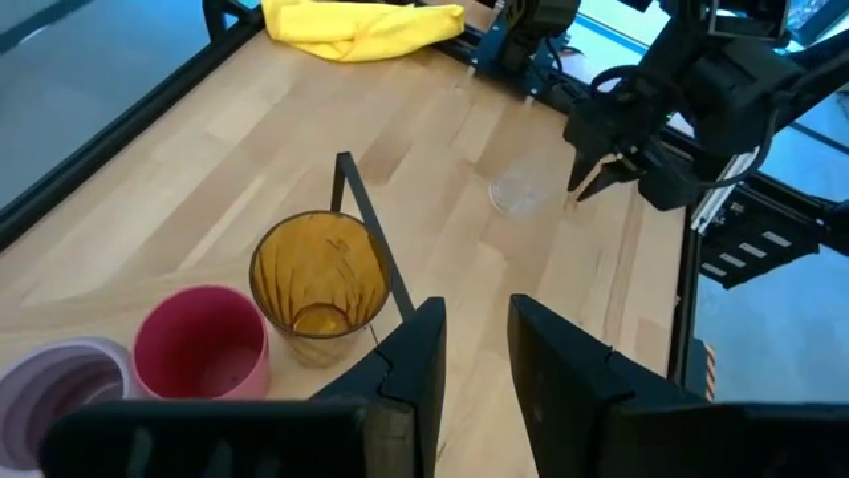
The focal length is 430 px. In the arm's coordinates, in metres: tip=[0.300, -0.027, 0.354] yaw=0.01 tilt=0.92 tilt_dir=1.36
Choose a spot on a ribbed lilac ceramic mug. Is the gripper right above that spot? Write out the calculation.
Ribbed lilac ceramic mug: at (72, 373)
Spot straight below the gripper: (336, 452)
Offset right in the image ≈ -0.194 m
Offset up in the image ≈ 0.034 m
Image right, in the arm's axes = (cos(yaw), sin(yaw)) = (cos(0.01), sin(0.01)) = (1.000, 0.010)
Image up, in the arm's axes = (-sin(yaw), cos(yaw)) = (-0.010, 1.000)
Move = offset right · image right + offset up · image up = -0.194 · (1.000, 0.010) + 0.034 · (-0.010, 1.000) = (-0.194, 0.032) m
New position = tip + move = (0.300, -0.027) + (-0.194, 0.032) = (0.106, 0.005) m
Length of the move = √((-0.194)² + 0.032²) = 0.197 m
Lined up (within 0.02 m)? 0.197 ≥ 0.02, so no
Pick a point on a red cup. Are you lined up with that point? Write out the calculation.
Red cup: at (202, 337)
Spot straight below the gripper: (336, 452)
Offset right in the image ≈ -0.117 m
Offset up in the image ≈ 0.065 m
Image right, in the arm's axes = (cos(yaw), sin(yaw)) = (cos(0.01), sin(0.01)) = (1.000, 0.010)
Image up, in the arm's axes = (-sin(yaw), cos(yaw)) = (-0.010, 1.000)
Move = offset right · image right + offset up · image up = -0.117 · (1.000, 0.010) + 0.065 · (-0.010, 1.000) = (-0.118, 0.064) m
New position = tip + move = (0.300, -0.027) + (-0.118, 0.064) = (0.182, 0.037) m
Length of the move = √((-0.118)² + 0.064²) = 0.134 m
Lined up (within 0.02 m)? 0.134 ≥ 0.02, so no
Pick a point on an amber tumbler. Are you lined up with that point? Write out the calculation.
Amber tumbler: at (320, 260)
Spot straight below the gripper: (336, 452)
Offset right in the image ≈ -0.040 m
Offset up in the image ≈ 0.126 m
Image right, in the arm's axes = (cos(yaw), sin(yaw)) = (cos(0.01), sin(0.01)) = (1.000, 0.010)
Image up, in the arm's axes = (-sin(yaw), cos(yaw)) = (-0.010, 1.000)
Move = offset right · image right + offset up · image up = -0.040 · (1.000, 0.010) + 0.126 · (-0.010, 1.000) = (-0.041, 0.126) m
New position = tip + move = (0.300, -0.027) + (-0.041, 0.126) = (0.259, 0.099) m
Length of the move = √((-0.041)² + 0.126²) = 0.133 m
Lined up (within 0.02 m)? 0.133 ≥ 0.02, so no
